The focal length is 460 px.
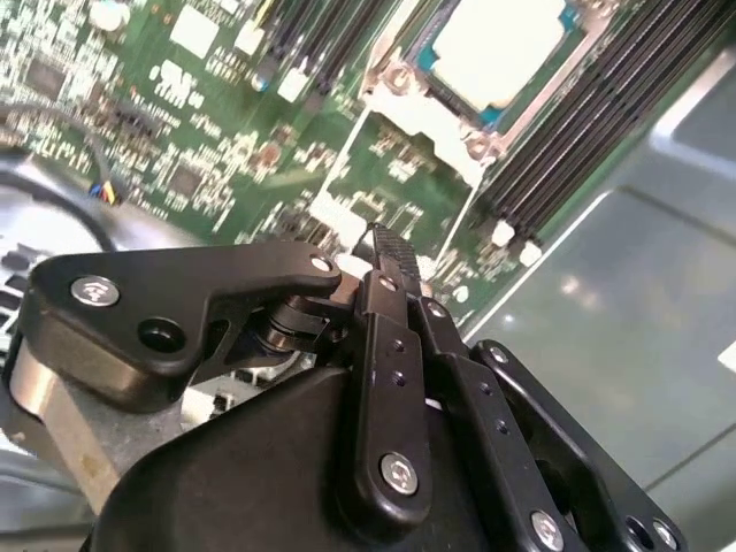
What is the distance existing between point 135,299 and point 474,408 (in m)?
0.063

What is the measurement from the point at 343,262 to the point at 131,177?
0.112 metres

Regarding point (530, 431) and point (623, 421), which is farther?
point (623, 421)

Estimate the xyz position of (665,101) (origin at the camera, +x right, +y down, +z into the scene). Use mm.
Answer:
(139, -81, 209)

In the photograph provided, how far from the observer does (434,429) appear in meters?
0.087

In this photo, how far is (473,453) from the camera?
80 millimetres

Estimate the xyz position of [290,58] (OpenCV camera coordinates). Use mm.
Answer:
(-29, -82, 172)

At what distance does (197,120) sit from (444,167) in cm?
10.8

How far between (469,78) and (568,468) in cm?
15.0

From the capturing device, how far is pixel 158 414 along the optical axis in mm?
69

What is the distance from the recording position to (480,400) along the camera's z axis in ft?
0.294

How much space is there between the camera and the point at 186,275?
83mm

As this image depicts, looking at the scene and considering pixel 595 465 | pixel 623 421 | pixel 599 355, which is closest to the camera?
pixel 595 465

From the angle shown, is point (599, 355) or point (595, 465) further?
point (599, 355)

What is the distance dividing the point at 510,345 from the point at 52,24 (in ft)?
0.756

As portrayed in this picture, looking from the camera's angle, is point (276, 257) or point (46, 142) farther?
point (46, 142)

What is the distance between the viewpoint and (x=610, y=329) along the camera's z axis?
186 mm

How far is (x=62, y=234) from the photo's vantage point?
0.209 m

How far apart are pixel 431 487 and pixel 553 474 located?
47 millimetres

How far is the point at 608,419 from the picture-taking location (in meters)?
0.169

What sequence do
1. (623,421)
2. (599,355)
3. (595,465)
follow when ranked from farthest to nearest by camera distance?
1. (599,355)
2. (623,421)
3. (595,465)

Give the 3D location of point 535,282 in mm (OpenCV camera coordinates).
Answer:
(86, 4, 232)

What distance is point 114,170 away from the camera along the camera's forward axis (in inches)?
7.33
